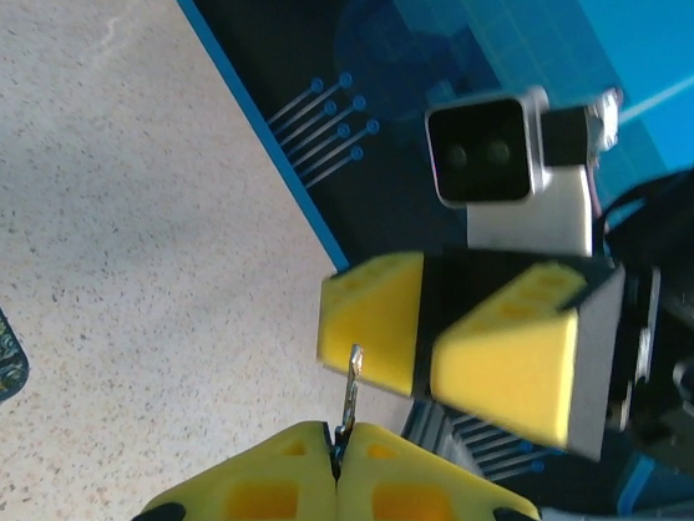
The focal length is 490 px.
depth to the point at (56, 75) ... 413mm
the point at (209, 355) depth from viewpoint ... 408mm
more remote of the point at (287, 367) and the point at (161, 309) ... the point at (287, 367)
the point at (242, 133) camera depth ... 636mm
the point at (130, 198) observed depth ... 416mm
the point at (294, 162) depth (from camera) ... 732mm
